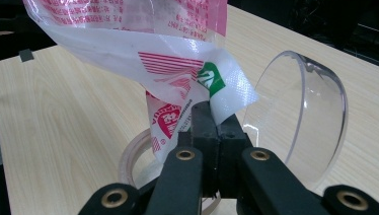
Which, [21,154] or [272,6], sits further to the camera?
[272,6]

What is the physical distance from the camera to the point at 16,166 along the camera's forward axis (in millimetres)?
261

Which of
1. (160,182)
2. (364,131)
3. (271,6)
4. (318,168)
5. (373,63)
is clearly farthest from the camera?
(373,63)

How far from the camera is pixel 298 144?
8.5 centimetres

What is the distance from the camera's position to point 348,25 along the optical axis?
1.38m

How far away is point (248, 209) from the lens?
0.237 ft

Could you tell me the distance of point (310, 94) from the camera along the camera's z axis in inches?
3.37

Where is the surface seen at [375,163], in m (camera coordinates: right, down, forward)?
(0.227, 0.069, 0.266)

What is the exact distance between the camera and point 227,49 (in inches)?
17.97

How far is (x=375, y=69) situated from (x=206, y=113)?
1.538 feet

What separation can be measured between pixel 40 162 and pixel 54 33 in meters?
0.21

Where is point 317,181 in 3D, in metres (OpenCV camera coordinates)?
(0.052, 0.030, 0.088)

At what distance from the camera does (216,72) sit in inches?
4.29

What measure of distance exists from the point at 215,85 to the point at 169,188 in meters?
0.06

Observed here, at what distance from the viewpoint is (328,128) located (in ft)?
0.28

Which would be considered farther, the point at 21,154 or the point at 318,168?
the point at 21,154

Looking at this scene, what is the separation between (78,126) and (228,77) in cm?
26.9

